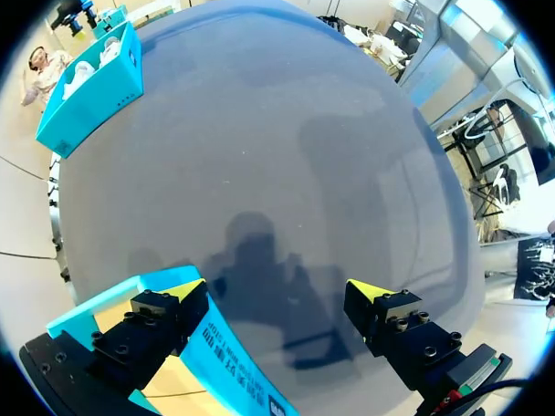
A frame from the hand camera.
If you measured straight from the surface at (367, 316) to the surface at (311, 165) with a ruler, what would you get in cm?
26.5

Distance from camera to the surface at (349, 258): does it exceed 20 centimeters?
yes

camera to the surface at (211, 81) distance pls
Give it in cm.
33.4

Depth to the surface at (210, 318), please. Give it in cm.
20.6

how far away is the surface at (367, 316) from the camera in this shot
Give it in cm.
7.6

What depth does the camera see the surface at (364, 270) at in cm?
28.3

